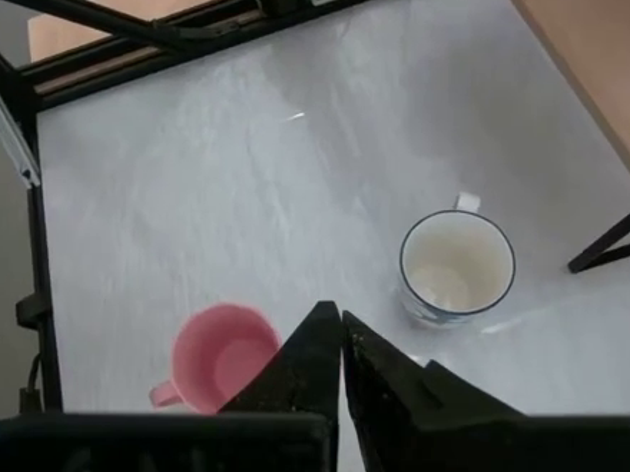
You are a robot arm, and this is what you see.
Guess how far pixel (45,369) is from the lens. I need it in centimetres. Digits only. 45.7
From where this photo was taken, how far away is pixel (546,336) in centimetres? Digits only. 43.4
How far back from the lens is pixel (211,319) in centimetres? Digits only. 37.7
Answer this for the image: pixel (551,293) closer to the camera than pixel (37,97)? yes
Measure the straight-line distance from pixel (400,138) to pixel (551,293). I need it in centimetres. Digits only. 22.3
